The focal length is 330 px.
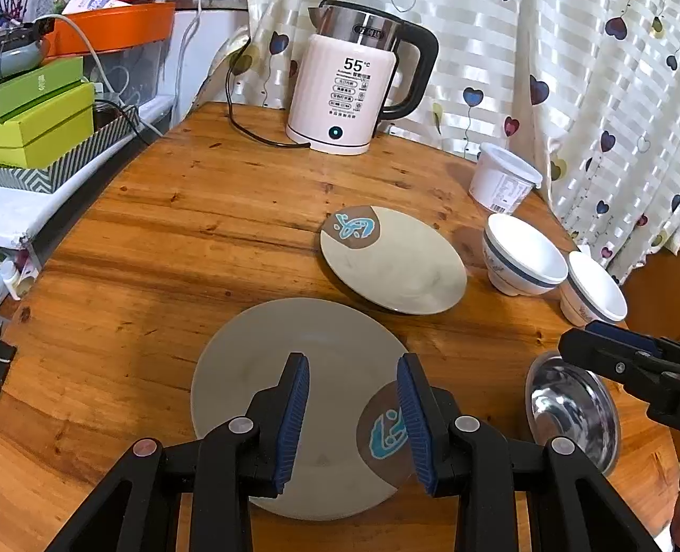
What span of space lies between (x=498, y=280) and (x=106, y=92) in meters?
0.651

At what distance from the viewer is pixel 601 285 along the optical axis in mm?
338

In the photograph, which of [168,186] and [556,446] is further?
[168,186]

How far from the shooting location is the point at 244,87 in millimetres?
562

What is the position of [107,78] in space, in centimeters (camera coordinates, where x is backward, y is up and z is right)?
(-36.8, 33.5, -39.7)

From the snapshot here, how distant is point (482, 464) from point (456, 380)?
7.83 inches

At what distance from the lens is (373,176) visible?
1.496 feet

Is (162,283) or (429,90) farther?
(429,90)

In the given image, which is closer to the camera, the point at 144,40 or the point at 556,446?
the point at 556,446

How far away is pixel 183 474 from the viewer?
0.210 feet

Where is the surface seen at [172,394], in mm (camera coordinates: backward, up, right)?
(-183, -77, -110)

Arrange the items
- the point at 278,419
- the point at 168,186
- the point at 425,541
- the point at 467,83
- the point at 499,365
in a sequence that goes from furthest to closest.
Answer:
the point at 467,83 > the point at 168,186 > the point at 499,365 > the point at 425,541 > the point at 278,419

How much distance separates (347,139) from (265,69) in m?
0.257

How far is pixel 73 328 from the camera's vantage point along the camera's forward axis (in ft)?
0.610

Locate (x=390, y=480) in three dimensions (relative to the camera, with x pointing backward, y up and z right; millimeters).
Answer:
(-164, -121, 29)

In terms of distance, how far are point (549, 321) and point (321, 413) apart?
0.294m

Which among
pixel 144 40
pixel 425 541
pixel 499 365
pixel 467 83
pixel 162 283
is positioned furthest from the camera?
pixel 467 83

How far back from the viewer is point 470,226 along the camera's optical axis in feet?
1.404

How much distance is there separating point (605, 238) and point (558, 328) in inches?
31.21

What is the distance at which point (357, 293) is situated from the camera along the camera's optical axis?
0.935 feet

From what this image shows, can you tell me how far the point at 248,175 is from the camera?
37.7cm

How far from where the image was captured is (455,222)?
0.424 meters

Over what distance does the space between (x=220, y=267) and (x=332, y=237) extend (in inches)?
4.21
